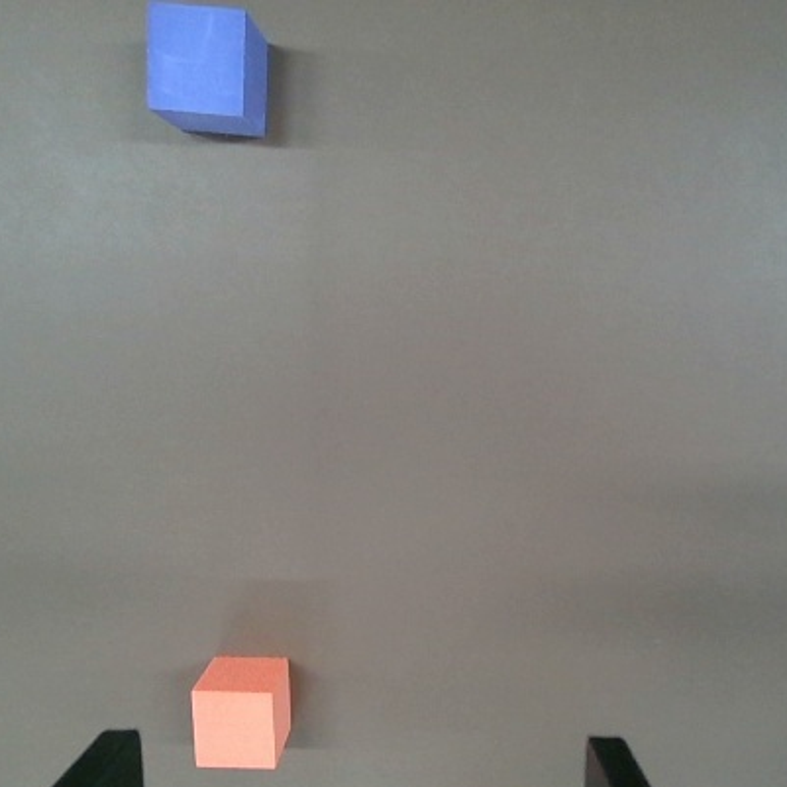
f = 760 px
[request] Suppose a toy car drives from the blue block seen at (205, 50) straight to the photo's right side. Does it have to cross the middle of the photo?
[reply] Yes.
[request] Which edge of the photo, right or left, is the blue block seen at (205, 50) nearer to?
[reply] Left.
